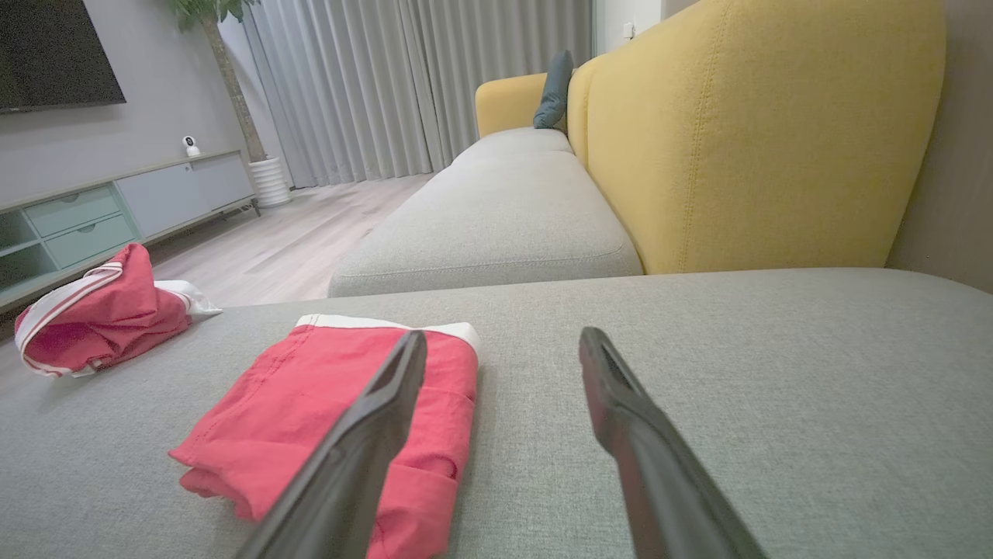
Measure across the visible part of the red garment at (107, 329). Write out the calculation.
True span ≈ 9.6 cm
Edge pixels: (77, 280), (125, 359)
Apparent span = sqrt((125 - 77)^2 + (359 - 280)^2) = 92 px
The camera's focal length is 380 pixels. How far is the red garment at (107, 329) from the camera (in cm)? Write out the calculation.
Distance from the camera = focal length * true span / apparent span = 380 * 9.6 / 92 = 39.7 cm
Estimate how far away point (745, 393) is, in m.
0.250
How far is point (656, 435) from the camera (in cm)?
7.0
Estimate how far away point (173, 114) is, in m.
2.609
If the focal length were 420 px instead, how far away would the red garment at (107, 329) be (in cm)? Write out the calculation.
Distance from the camera = focal length * true span / apparent span = 420 * 9.6 / 92 = 43.8 cm
